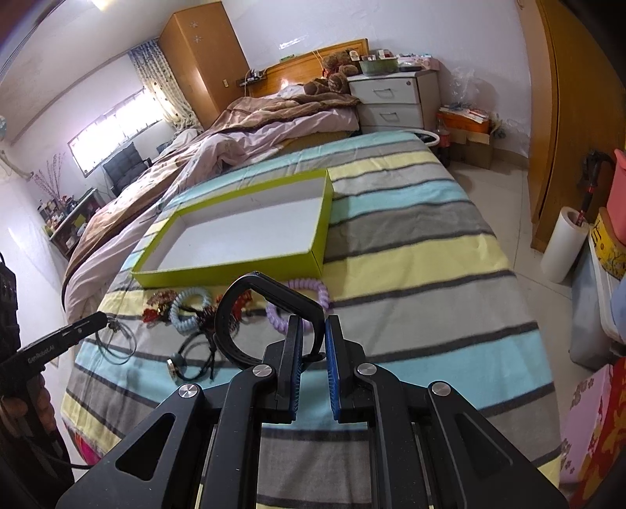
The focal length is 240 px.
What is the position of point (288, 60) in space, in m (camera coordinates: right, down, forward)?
(-0.196, -1.743, 1.523)

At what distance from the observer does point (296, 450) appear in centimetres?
11.7

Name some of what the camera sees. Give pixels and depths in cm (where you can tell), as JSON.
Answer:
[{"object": "striped bedspread", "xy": [411, 266], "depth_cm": 19.0}, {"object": "black band", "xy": [235, 313]}]

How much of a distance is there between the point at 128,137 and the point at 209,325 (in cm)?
316.4

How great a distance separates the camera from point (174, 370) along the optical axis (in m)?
0.17

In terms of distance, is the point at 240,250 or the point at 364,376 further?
the point at 240,250

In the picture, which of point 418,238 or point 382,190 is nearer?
point 418,238

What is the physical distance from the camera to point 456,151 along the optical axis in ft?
3.69

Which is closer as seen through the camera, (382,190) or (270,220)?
(382,190)

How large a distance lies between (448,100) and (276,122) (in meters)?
1.04

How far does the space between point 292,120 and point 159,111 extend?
91.74 inches

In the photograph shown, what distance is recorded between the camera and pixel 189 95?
2033 mm

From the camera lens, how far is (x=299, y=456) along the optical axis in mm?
114

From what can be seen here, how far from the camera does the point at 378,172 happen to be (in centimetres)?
31.2

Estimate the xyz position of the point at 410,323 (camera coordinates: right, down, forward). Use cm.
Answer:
(7.1, 4.3, 15.8)

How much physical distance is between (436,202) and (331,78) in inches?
49.45

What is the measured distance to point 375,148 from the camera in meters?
0.37

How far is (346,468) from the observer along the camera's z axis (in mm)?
102
